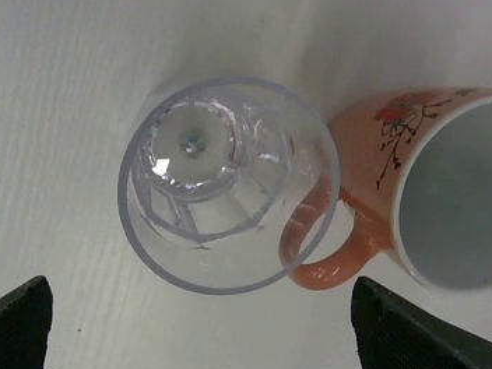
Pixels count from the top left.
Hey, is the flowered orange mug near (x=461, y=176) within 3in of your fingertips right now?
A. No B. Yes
A. No
